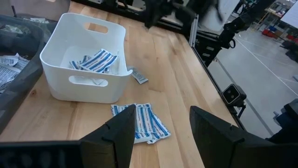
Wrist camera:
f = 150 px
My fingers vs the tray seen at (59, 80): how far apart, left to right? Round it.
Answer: Left by 15 centimeters
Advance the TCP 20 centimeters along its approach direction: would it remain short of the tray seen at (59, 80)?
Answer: No
